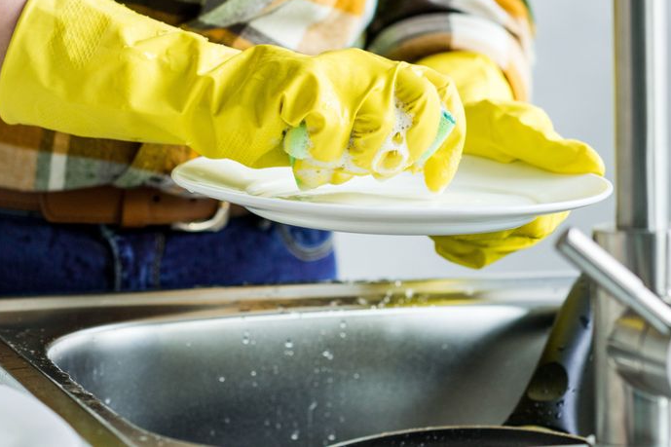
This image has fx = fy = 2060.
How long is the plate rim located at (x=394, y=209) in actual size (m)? 0.232 m
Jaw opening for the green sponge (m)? 0.069 m
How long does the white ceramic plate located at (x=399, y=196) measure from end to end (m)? 0.249 m
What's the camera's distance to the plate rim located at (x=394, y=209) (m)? 1.081 m
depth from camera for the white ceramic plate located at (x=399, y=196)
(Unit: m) 1.213 m
